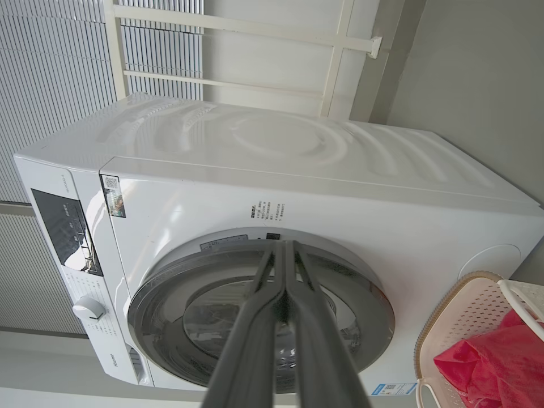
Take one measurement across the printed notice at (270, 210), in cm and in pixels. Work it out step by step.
Real size ≈ 4.6 cm
Edge pixels: (250, 208), (283, 212)
Apparent size = √((283 - 250)² + (212 - 208)²) = 33 px
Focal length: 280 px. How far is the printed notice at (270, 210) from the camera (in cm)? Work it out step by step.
Distance from the camera = focal length · real size / apparent size = 280 · 4.6 / 33 = 39.0 cm
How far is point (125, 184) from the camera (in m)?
0.36
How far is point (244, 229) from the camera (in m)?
0.40
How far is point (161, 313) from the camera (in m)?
0.46
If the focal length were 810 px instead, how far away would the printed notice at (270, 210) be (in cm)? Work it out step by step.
Distance from the camera = focal length · real size / apparent size = 810 · 4.6 / 33 = 112.9 cm
